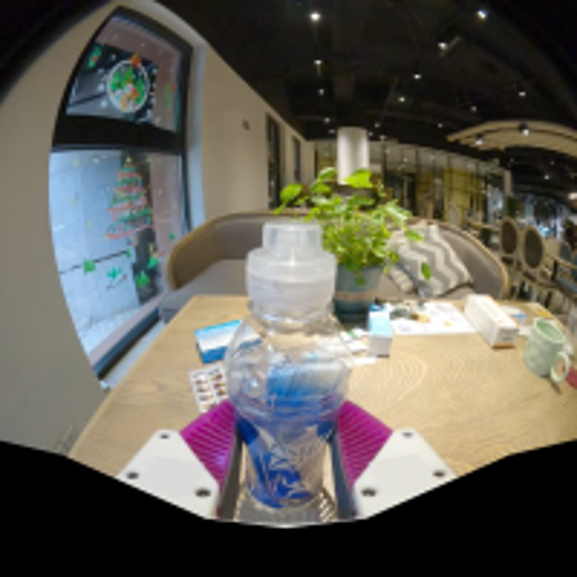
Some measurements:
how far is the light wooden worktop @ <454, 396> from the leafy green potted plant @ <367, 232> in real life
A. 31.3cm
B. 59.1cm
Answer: A
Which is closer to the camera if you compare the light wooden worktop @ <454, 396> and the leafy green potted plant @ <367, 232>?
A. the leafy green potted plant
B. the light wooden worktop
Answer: B
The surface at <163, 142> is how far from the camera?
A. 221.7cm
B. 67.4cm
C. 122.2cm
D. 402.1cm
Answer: C
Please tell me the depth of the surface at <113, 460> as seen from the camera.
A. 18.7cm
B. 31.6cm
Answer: A
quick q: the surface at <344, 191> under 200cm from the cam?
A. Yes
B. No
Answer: B
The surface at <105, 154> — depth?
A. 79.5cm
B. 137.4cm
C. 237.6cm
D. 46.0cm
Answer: A
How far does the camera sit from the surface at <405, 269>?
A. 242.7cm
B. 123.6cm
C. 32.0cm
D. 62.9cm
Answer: B
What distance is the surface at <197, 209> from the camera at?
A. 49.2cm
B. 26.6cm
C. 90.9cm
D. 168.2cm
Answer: D
